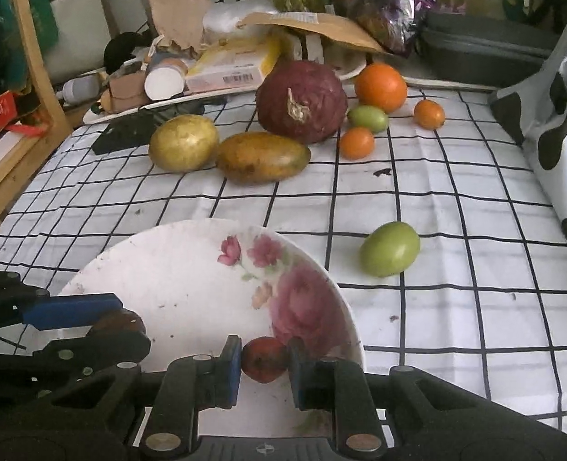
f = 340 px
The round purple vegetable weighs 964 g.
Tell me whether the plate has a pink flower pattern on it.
Yes, it has pink flowers.
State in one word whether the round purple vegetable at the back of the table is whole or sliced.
Whole
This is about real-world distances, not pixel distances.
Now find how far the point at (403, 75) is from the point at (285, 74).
17.1 cm
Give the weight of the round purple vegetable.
964 g
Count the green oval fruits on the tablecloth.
There are two green oval fruits.
